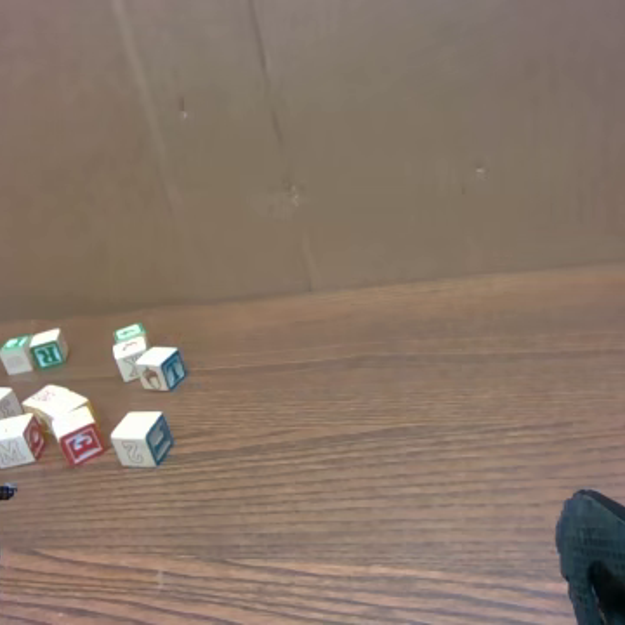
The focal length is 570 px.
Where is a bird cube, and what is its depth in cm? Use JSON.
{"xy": [143, 441], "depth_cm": 41.4}
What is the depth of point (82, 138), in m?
0.649
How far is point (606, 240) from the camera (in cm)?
56.3
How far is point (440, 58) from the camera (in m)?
0.523
